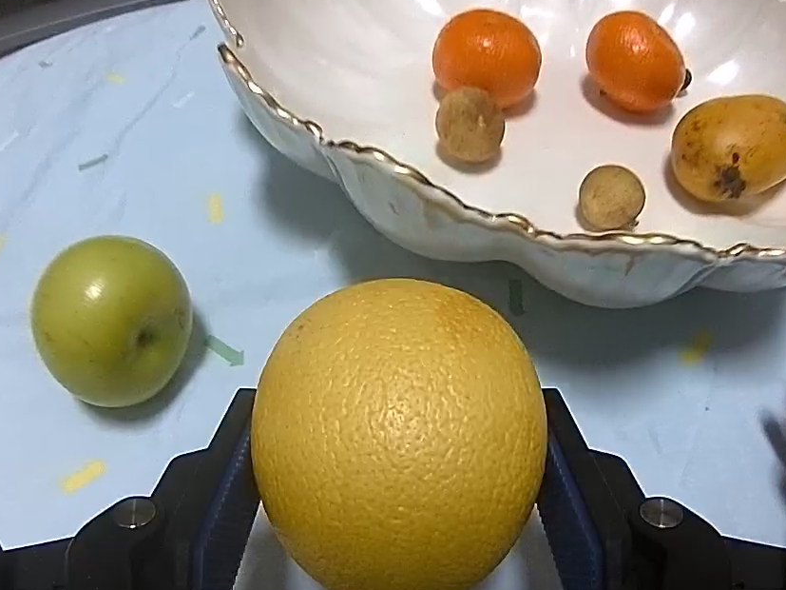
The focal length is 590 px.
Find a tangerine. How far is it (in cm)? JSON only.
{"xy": [485, 49], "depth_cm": 22.1}
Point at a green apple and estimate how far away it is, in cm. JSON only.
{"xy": [109, 316], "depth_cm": 13.6}
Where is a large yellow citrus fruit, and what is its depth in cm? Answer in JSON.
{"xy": [400, 410], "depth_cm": 8.5}
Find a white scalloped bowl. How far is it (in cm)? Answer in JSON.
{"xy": [342, 10], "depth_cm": 26.5}
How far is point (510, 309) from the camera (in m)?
0.185
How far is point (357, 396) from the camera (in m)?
0.087
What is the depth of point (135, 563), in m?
0.066
